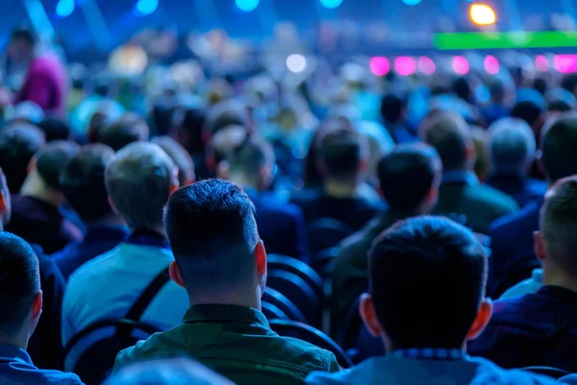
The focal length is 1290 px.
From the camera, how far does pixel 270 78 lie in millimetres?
18004

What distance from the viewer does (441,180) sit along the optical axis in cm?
749

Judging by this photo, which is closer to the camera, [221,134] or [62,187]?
[62,187]

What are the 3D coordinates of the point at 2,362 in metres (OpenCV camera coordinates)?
(-0.65, 0.38, 2.92)

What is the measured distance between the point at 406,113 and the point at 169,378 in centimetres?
1204

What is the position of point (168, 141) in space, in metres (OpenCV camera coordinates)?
(-0.64, -0.27, 6.85)

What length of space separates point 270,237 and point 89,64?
18.4m

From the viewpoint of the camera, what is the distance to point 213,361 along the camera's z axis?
9.58ft

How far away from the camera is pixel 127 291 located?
4.25m

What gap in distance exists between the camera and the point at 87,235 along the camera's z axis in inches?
208

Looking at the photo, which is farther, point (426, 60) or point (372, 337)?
point (426, 60)

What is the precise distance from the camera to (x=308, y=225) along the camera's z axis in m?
7.66

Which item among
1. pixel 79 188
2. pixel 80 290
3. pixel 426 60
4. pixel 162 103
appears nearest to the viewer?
pixel 80 290

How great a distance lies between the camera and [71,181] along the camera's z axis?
5.45 metres

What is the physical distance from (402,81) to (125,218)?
1532 cm

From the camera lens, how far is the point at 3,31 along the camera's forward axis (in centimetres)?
1990

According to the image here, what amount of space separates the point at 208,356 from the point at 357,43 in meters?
25.3

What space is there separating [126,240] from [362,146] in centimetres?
352

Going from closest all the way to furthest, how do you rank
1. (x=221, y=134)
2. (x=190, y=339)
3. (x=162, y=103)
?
(x=190, y=339) → (x=221, y=134) → (x=162, y=103)

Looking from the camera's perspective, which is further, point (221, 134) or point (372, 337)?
point (221, 134)

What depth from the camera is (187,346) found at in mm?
2981

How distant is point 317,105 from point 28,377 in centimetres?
1502

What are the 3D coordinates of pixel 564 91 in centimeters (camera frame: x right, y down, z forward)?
(263, -96, 1226)
